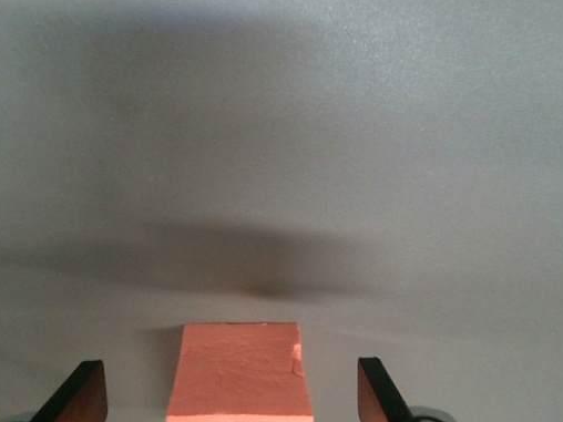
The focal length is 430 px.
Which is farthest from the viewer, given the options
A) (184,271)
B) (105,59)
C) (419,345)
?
(419,345)

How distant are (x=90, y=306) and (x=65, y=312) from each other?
0.044 feet

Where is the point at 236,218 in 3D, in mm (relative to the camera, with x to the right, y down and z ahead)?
(-21, 4, 199)

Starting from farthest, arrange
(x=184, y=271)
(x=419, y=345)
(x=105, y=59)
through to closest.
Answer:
(x=419, y=345) > (x=184, y=271) > (x=105, y=59)

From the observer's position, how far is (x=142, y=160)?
18.7cm

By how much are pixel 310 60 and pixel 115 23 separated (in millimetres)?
80

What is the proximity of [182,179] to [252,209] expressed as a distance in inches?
1.36

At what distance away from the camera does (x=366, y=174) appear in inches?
7.70

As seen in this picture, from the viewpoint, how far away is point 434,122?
0.189 metres

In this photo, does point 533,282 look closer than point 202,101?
No

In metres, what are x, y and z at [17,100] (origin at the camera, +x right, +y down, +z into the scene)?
(-0.111, -0.047, 0.174)

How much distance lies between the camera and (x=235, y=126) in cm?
18.4

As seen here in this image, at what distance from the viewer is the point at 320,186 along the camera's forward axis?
0.644ft

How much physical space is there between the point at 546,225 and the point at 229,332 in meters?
0.162

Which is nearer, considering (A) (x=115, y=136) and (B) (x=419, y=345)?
(A) (x=115, y=136)

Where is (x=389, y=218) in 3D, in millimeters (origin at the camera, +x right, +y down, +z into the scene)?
(50, 4, 204)

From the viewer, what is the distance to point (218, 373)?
0.618 feet

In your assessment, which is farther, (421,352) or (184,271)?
(421,352)

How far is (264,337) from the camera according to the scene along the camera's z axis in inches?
8.34

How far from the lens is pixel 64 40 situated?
0.168m

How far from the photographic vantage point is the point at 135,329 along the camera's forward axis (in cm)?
21.7

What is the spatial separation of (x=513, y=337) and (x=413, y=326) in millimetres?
55

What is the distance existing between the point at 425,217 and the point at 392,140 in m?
0.041
